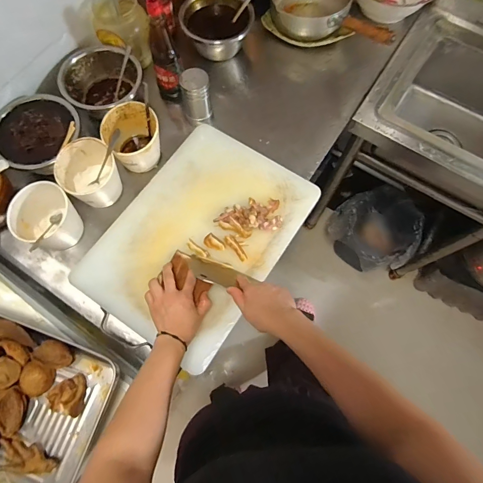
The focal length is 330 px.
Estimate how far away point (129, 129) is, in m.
0.662
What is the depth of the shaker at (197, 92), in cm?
74.0
